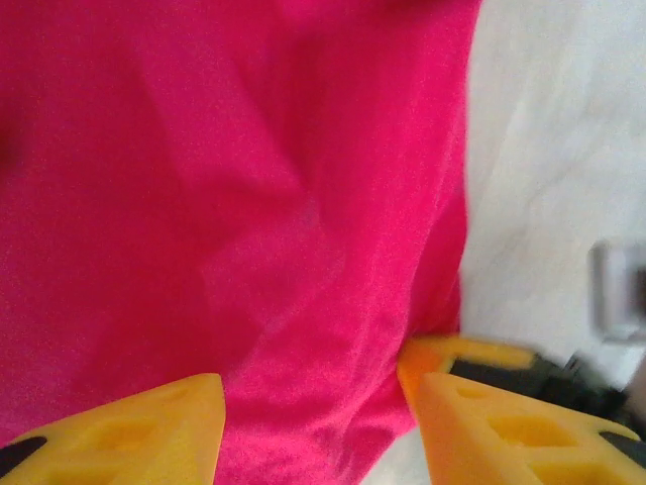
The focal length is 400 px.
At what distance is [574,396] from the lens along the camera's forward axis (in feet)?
0.519

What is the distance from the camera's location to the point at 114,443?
0.234ft

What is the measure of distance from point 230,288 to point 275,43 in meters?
0.085

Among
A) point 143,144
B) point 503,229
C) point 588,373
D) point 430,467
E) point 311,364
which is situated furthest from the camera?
point 503,229

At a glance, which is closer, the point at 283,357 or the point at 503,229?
the point at 283,357

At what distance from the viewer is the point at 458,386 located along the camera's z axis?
0.082 meters

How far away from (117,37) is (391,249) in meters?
0.121

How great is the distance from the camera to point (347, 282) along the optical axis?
0.529ft

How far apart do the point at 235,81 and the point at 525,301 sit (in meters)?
0.244

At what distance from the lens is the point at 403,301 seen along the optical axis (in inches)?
7.49

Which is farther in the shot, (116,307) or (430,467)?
(116,307)

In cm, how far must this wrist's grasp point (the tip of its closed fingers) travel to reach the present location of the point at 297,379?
7.4

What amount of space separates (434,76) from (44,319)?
0.162 metres

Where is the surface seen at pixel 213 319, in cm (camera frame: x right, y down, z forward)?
(-3.8, 2.8, 14.4)

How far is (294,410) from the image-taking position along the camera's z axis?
0.166 m

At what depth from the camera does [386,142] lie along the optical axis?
0.148 meters

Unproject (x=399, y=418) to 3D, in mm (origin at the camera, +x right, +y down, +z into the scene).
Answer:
(46, 97, 220)

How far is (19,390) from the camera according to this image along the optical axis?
126mm

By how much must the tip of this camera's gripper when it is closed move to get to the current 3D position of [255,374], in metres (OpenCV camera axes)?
(-0.024, 0.015, 0.060)

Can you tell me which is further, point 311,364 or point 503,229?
point 503,229

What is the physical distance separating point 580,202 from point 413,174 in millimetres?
180

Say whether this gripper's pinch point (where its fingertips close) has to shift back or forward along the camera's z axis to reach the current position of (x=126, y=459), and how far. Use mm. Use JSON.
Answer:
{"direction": "back", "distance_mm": 35}

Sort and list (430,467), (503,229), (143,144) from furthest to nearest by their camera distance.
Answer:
(503,229)
(143,144)
(430,467)

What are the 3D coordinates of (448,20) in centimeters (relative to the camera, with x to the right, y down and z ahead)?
(5.0, -8.4, 14.8)

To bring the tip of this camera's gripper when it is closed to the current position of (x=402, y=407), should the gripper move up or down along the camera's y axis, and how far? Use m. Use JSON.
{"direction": "down", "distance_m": 0.054}

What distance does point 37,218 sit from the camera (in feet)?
0.378
